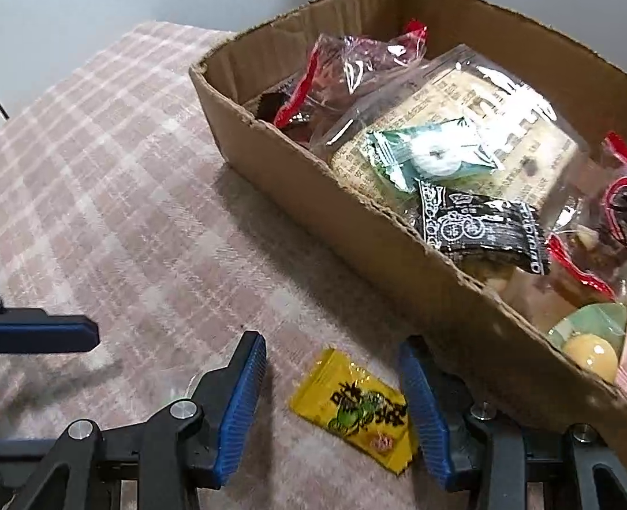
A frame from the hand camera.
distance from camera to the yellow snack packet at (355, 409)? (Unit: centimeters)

Around 11.4 centimeters.

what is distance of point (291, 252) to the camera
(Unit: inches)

Around 6.2 inches.

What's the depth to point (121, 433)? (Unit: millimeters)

Around 71 millimeters.

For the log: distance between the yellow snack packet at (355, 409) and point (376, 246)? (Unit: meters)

Around 0.057 meters.

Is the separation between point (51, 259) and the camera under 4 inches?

No.

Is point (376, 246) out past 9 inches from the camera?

No.

